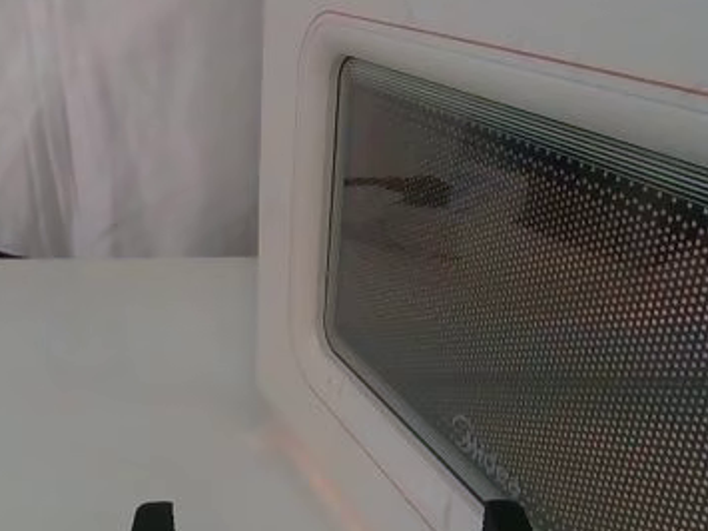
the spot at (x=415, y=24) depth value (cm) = 25.6
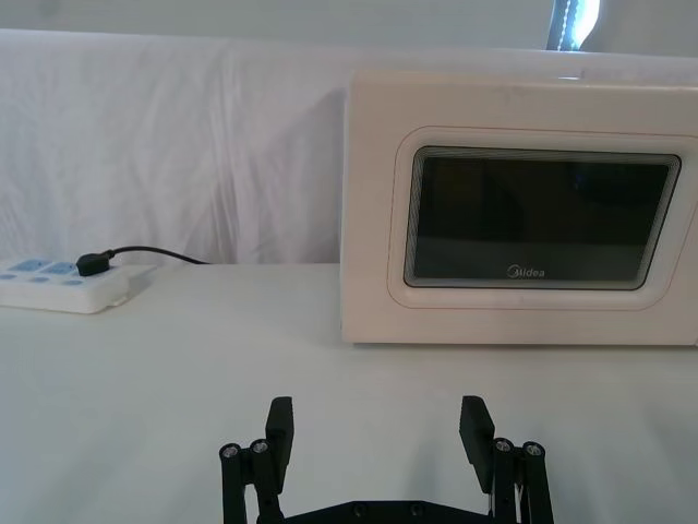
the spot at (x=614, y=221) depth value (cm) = 38.4
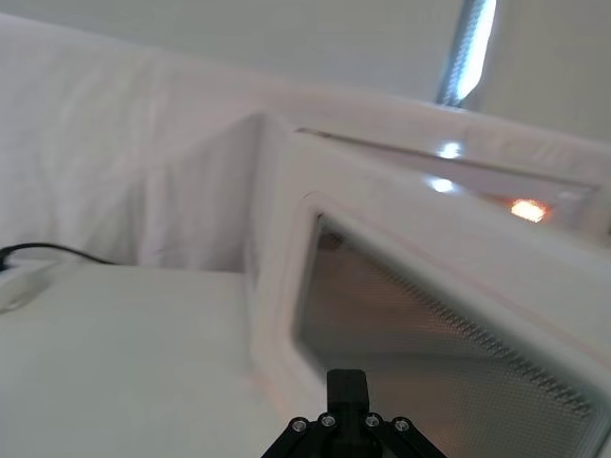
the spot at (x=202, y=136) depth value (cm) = 62.6
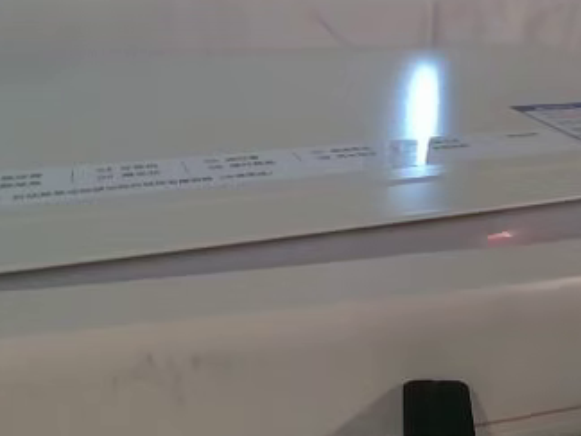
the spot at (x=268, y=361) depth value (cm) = 17.0
